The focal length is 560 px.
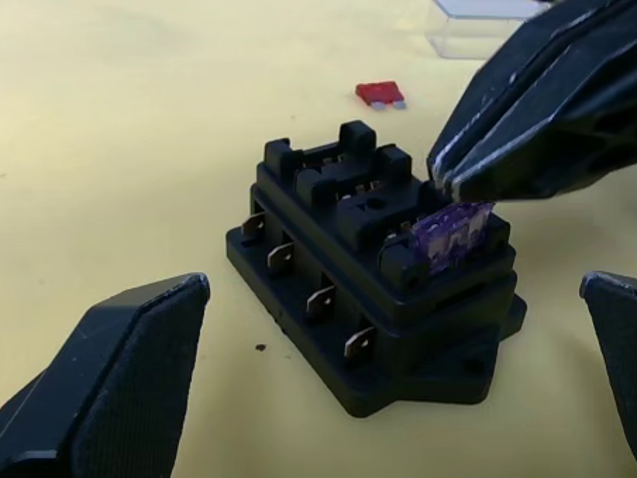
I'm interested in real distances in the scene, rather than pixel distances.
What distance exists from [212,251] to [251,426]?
0.205 ft

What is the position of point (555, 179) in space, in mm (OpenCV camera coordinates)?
(42, -11, 95)

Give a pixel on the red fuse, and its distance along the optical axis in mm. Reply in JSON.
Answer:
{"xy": [378, 92], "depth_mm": 250}

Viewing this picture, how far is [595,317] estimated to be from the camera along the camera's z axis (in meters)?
0.09

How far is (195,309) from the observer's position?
0.10 meters

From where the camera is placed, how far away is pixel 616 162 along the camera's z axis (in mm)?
95

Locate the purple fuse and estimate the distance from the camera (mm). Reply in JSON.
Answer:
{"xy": [447, 237], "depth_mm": 111}

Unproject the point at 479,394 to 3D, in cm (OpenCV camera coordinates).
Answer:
(3.5, 3.4, 11.7)

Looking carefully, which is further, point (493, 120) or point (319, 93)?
point (319, 93)

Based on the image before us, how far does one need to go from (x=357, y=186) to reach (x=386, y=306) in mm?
37

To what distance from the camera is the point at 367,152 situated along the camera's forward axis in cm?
14.7

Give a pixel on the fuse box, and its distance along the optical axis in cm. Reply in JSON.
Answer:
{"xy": [372, 285], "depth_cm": 11.4}

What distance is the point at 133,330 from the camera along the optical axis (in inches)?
2.94

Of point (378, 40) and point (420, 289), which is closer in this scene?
point (420, 289)

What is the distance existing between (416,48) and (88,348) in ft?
0.91

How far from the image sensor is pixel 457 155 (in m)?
0.10

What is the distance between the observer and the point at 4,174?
19.6 centimetres

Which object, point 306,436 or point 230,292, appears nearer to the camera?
point 306,436

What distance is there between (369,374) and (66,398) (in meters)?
0.07

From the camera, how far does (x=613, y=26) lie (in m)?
0.09
